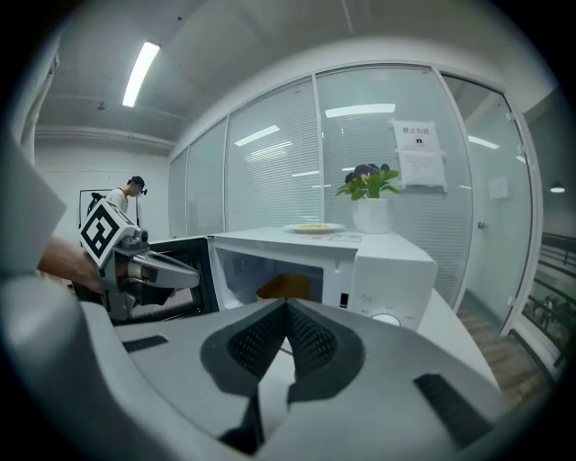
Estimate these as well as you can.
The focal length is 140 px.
<question>Distance of point x=274, y=193 from the lens?</question>
<answer>111.6 cm</answer>
<question>Assess if point x=256, y=115 is at a larger distance from the camera than point x=168, y=167. Yes or no?</question>
<answer>no</answer>
<question>Point x=269, y=238 is how far from the camera?</question>
<answer>24.2 cm</answer>
<question>Which sits further from the lens, point x=184, y=187 or point x=184, y=287?</question>
<answer>point x=184, y=187</answer>
<question>Quick one: depth of point x=292, y=278?</question>
<answer>43.5 cm</answer>
<question>So how far is point x=269, y=238 from point x=274, y=193?</question>
<answer>93.8 cm</answer>
